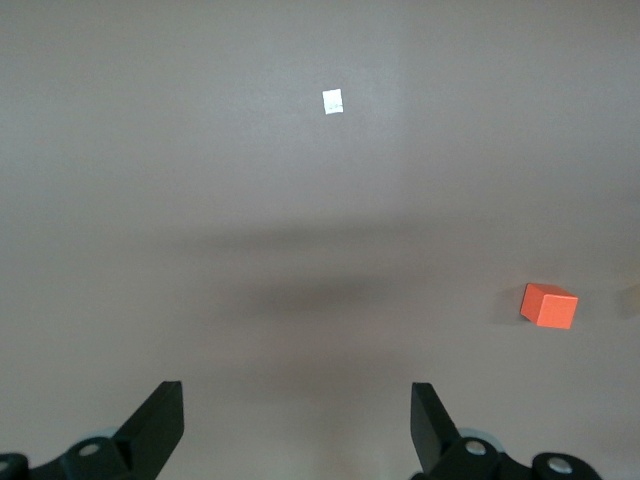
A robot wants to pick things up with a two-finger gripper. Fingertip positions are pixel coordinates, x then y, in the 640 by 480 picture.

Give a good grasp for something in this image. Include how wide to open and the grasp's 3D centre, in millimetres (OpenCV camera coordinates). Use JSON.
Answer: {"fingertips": [[538, 327], [554, 279]], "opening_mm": 76, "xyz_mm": [329, 88, 568]}

